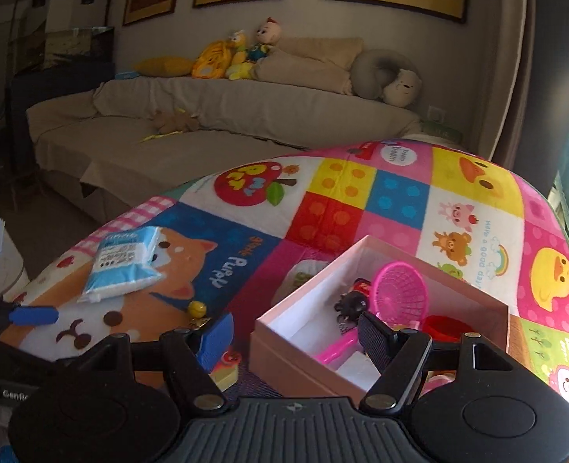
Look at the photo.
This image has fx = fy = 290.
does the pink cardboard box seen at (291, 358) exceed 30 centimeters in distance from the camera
no
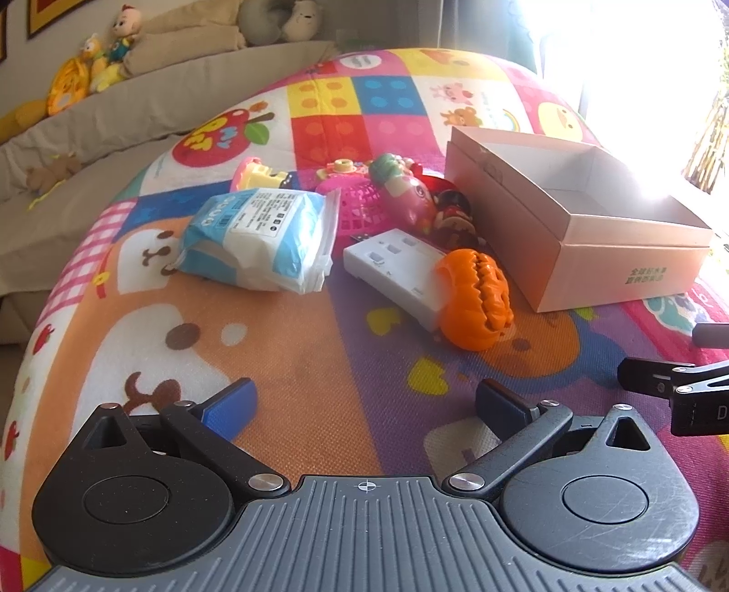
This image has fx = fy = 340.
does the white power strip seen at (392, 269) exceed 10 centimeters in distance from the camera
yes
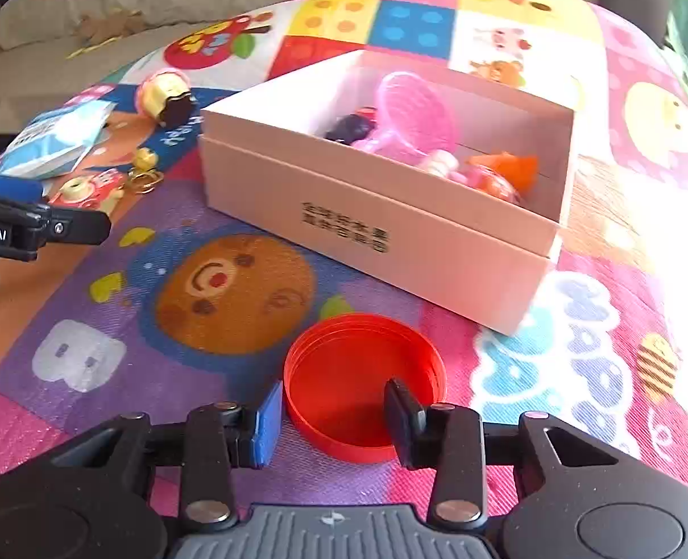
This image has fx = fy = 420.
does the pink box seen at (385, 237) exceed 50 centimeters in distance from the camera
no
